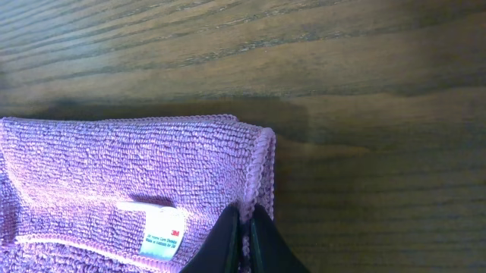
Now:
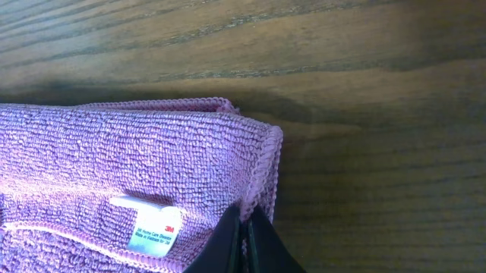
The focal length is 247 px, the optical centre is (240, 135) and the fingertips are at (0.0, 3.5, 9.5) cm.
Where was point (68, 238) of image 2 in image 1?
[82, 248]
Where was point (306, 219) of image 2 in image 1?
[314, 237]
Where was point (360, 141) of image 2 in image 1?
[367, 162]
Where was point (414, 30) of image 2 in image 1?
[418, 58]
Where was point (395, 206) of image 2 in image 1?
[402, 226]
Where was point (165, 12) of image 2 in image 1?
[181, 35]
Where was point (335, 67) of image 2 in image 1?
[343, 92]
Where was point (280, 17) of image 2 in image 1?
[291, 42]
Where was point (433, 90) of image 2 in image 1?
[438, 115]
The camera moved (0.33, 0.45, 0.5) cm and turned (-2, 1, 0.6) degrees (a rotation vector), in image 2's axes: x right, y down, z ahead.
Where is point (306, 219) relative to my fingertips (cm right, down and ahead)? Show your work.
Match in image 1: (314, 237)
Lens distortion: small
Without the rotation = (314, 237) rotated by (2, -1, -0.6) degrees = (309, 226)
Shift in y = 226 - 219 = 7 px, too small to triangulate
Depth ≈ 9.4 cm
Right of the camera = (x - centre x) · depth / focal length = (306 - 240) · 9.4 / 247 = 2.5 cm
Down from the camera = (y - centre y) · depth / focal length = (219 - 135) · 9.4 / 247 = 3.2 cm
From the fingertips = (right, down, depth) - fingertips = (2.5, 3.2, 9.4) - (0.0, 3.5, 9.5) = (2.5, -0.3, -0.1) cm
Between the fingers? maybe
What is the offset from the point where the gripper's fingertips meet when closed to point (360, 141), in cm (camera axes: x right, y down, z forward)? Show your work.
Match in image 1: (367, 162)
Lens distortion: small
Without the rotation = (367, 162) rotated by (2, -1, -0.6) degrees = (361, 152)
Shift in y = 152 - 141 = 11 px
Pixels from centre = 152 - 135 = 17 px
Depth = (focal length · move down - pixels from centre · move ahead) / shift = (247 · 0.45 - 17 · 0.5) / 11 = (111.15 - 8.5) / 11 = 102.65 / 11 = 9.3 cm
Right of the camera = (x - centre x) · depth / focal length = (360 - 240) · 9.3 / 247 = 4.5 cm
Down from the camera = (y - centre y) · depth / focal length = (141 - 135) · 9.3 / 247 = 0.2 cm
From the fingertips = (right, down, depth) - fingertips = (4.5, 0.2, 9.3) - (0.0, 3.5, 9.5) = (4.5, -3.3, -0.2) cm
Between the fingers? no
